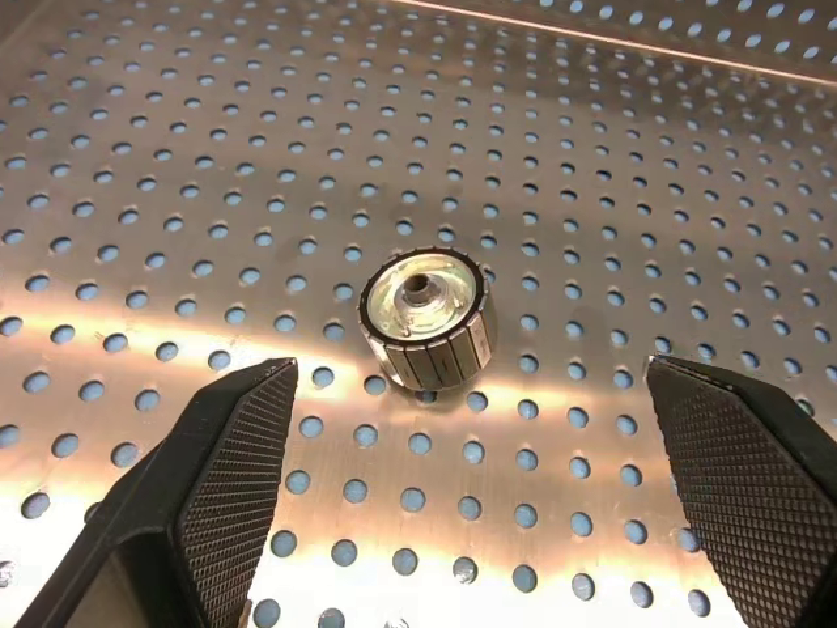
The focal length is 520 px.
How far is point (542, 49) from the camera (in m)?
0.273
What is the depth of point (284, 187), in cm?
20.4
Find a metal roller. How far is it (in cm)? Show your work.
Location: (428, 326)
Opposite edges: (414, 250), (440, 389)
Size in pixels = sqrt((440 - 414)^2 + (389 - 250)^2) = 141 px
Actual size ≈ 4.3 cm
Depth = focal length * actual size / size in pixels = 520 * 4.3 / 141 = 15.9 cm
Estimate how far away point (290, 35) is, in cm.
25.4
